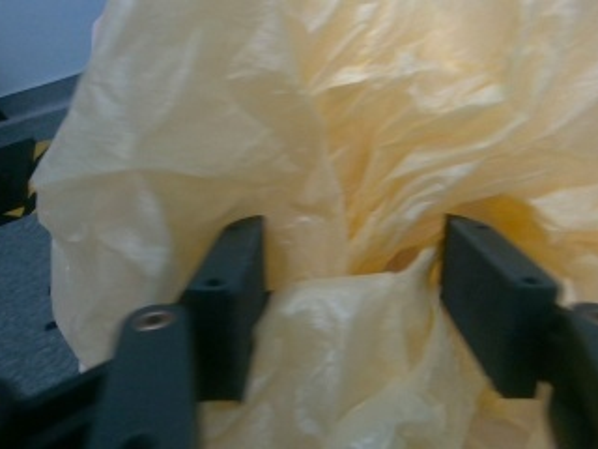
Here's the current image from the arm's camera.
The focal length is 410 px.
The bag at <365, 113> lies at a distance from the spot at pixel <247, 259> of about 7 cm.
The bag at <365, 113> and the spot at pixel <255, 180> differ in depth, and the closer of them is the spot at pixel <255, 180>.
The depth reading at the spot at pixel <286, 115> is 11 cm.
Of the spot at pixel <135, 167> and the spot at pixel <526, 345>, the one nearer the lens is the spot at pixel <526, 345>.
